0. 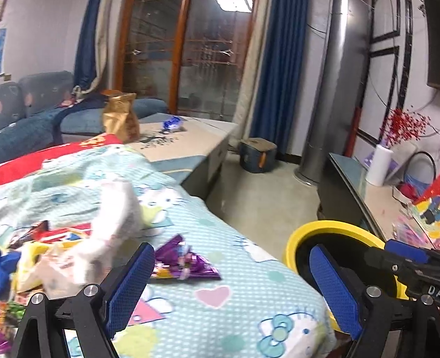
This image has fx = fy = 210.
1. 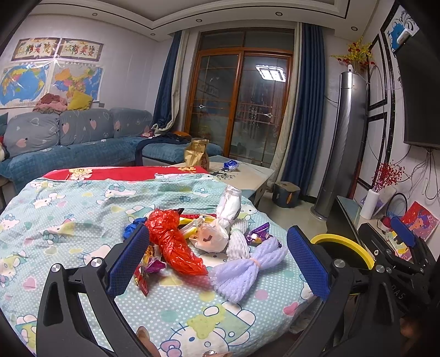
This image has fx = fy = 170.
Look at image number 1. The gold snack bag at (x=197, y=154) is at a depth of 1.18 metres.
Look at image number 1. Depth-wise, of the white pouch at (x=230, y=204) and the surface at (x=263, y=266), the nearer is the surface at (x=263, y=266).
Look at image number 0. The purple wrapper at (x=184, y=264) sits 0.20 metres from the camera.
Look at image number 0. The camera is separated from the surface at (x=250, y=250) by 0.26 metres.
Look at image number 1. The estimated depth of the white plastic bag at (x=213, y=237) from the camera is 0.27 metres.
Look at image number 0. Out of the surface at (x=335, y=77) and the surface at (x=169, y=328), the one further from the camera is the surface at (x=335, y=77).
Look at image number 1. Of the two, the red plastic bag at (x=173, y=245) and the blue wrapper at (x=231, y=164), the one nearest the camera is the red plastic bag.
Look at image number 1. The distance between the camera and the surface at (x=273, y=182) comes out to 2.19 metres.
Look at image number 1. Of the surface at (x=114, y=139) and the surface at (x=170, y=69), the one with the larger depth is the surface at (x=170, y=69).
